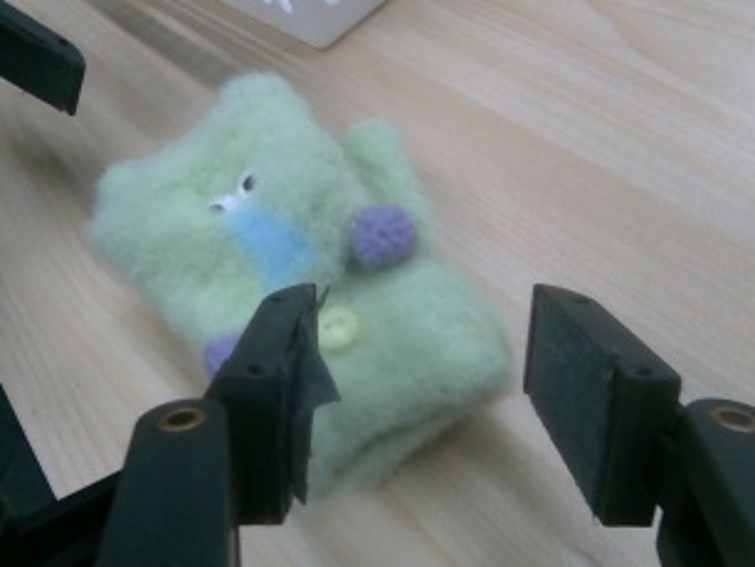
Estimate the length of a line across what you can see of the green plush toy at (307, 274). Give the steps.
Actual span ≈ 10.6 cm
Endpoints: (200, 125), (426, 439)
Span in pixels = √((426 − 200)² + (439 − 125)²) = 387 px
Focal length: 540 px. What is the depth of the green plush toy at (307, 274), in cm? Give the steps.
Distance from the camera = focal length × actual span ÷ span in pixels = 540 × 10.6 ÷ 387 = 14.8 cm
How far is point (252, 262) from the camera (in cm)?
12.9
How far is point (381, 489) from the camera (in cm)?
13.8
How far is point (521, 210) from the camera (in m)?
0.17
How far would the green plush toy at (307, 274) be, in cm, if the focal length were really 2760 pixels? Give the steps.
Distance from the camera = focal length × actual span ÷ span in pixels = 2760 × 10.6 ÷ 387 = 75.6 cm
